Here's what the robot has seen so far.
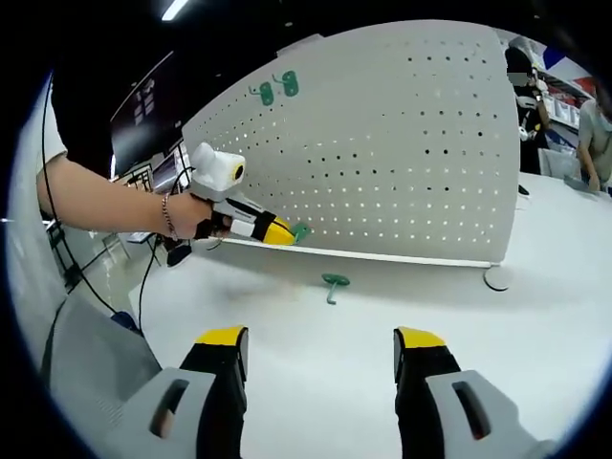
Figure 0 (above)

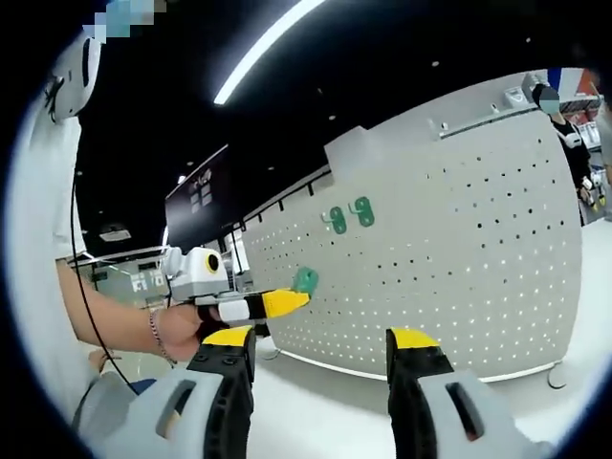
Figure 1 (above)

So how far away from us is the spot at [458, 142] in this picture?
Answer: roughly 18.9 centimetres
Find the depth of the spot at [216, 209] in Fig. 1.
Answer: roughly 73.7 centimetres
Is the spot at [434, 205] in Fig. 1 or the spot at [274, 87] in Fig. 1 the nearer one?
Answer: the spot at [434, 205] in Fig. 1
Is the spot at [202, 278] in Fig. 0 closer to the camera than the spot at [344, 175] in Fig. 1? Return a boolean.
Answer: true
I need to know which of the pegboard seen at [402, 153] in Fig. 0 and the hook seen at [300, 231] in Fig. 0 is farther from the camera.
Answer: the hook
